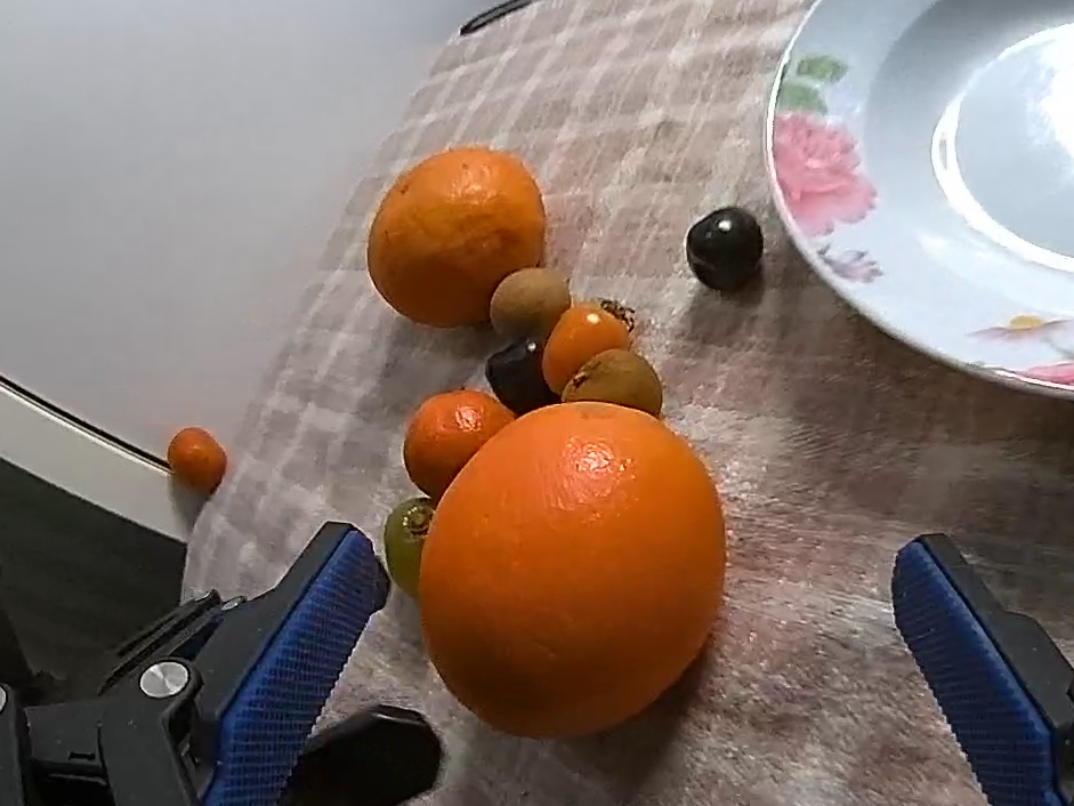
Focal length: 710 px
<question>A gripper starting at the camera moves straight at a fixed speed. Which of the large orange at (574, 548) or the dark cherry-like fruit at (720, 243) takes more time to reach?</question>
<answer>the dark cherry-like fruit</answer>
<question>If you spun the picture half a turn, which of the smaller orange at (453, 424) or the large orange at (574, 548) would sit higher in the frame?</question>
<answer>the large orange</answer>
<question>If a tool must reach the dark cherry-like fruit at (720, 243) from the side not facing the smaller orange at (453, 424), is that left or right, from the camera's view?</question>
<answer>right</answer>
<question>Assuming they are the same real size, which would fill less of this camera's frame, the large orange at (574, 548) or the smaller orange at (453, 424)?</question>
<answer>the smaller orange</answer>
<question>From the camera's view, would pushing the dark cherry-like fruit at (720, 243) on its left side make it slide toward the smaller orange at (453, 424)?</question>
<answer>no</answer>
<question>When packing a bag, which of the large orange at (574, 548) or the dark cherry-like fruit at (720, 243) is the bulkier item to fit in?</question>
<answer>the large orange</answer>
